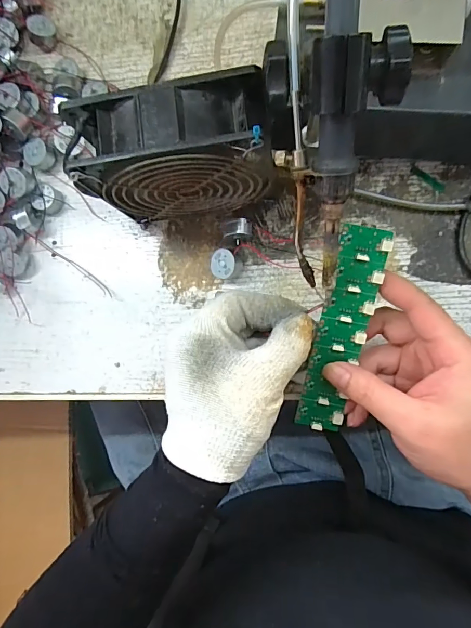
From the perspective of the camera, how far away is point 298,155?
0.209 m

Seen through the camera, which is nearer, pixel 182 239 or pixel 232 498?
pixel 182 239

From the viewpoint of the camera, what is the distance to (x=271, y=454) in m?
0.408

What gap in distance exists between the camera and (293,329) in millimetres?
228

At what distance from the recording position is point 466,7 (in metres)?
0.232

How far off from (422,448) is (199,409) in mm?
129

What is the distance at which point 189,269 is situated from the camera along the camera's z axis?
13.32 inches

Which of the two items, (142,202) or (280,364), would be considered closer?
(280,364)

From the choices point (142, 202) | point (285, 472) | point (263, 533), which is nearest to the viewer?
point (142, 202)

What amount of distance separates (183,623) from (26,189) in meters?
0.375

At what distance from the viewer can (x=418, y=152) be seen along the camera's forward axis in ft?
1.039

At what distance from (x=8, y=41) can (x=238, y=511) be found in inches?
19.46

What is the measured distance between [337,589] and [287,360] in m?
0.228

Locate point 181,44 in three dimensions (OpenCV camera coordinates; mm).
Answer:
(-47, -235, 346)

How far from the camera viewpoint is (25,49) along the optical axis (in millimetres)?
359

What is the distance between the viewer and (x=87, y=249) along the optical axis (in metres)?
0.349

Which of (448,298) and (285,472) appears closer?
(448,298)

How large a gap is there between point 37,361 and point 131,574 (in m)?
0.191

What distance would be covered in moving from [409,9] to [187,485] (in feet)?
1.001

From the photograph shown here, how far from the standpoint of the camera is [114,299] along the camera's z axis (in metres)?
0.344

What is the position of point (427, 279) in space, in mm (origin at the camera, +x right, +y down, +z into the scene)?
(151, -27, 312)

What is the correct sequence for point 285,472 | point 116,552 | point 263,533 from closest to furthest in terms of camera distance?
point 116,552, point 263,533, point 285,472

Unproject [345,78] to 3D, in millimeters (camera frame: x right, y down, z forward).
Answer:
(50, -106, 178)
